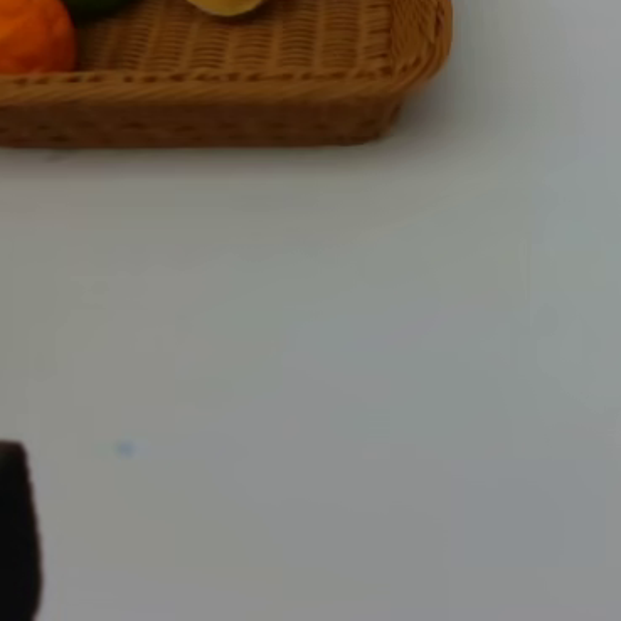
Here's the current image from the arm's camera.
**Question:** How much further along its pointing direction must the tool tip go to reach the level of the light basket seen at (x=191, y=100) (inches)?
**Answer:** About 15in.

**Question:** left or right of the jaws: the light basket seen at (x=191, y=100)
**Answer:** Left.

